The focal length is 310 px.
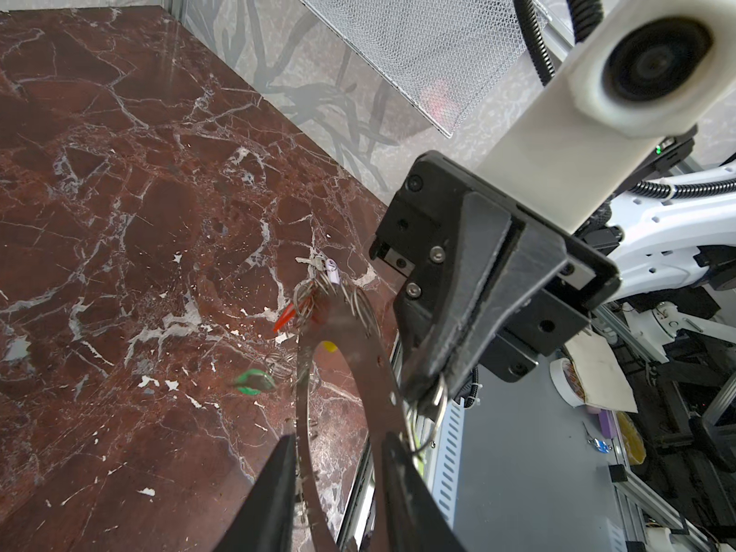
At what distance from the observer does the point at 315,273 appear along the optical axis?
47.2cm

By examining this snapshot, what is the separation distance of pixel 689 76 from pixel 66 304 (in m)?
0.42

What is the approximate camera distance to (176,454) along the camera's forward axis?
0.27 m

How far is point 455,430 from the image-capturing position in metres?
0.48

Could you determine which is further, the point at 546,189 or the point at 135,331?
the point at 135,331

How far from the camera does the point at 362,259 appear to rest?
21.82 inches

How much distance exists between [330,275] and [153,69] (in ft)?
1.45

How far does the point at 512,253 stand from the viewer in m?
0.12

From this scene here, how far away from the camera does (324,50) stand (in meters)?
0.61

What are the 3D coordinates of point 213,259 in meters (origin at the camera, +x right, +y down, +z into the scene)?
(-0.201, -0.020, 0.382)

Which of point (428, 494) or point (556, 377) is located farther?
point (556, 377)

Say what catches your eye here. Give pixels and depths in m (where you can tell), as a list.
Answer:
- yellow tag (330, 346)
- lilac tag (332, 277)
- red tag (284, 319): 0.397 m
- green tag (254, 380): 0.342 m

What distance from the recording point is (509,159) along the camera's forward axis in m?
0.14

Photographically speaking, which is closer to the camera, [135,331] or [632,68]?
[632,68]

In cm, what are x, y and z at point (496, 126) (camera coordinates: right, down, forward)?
(23.8, -26.3, 60.7)

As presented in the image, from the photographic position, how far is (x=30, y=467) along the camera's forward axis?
21.1cm

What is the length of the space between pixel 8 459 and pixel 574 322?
37.9cm

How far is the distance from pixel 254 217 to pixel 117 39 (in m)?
0.37
